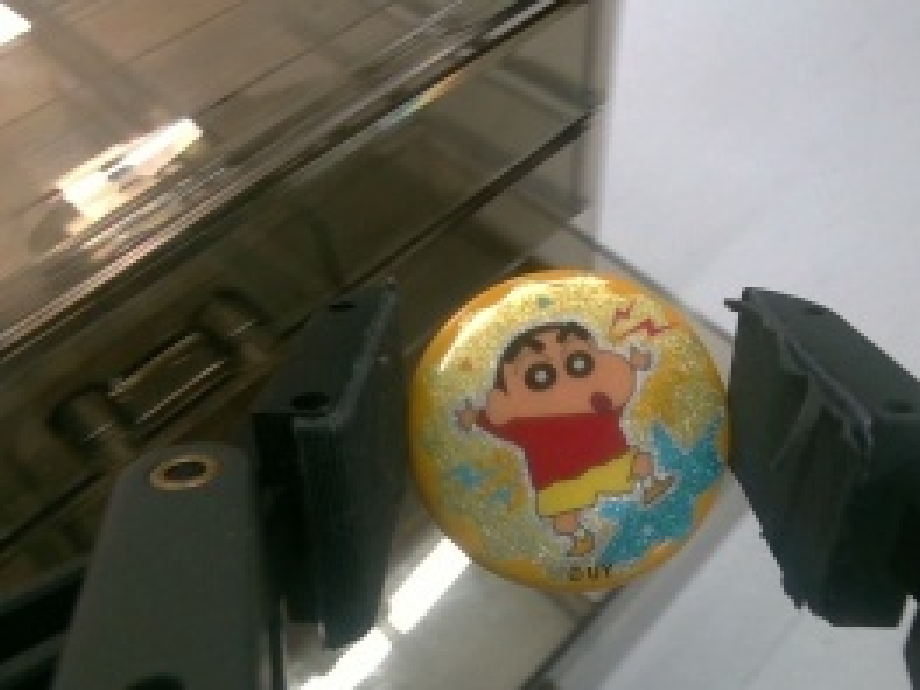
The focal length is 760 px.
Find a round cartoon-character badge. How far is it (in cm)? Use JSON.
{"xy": [564, 397], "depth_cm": 9.5}
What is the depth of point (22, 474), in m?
0.113
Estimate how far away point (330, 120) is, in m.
0.123
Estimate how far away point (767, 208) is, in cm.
25.2
